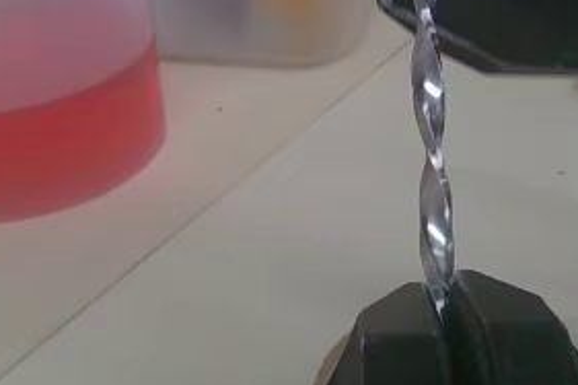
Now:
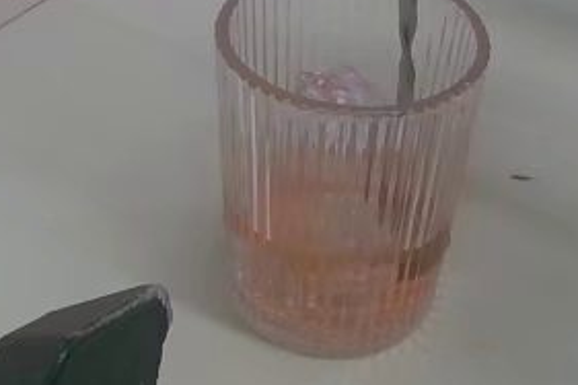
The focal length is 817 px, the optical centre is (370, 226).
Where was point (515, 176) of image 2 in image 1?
out of view
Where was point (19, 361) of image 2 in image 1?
on the gripper
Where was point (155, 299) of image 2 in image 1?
on the gripper
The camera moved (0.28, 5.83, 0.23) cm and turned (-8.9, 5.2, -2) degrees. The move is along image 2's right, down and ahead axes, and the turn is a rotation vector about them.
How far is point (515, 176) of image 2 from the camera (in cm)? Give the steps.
Match in image 1: out of view, so can't triangulate
Depth by eye ≈ 31.2 cm
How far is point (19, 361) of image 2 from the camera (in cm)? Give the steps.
Match in image 1: it moves with the camera, so can't triangulate
Depth by eye ≈ 7.2 cm
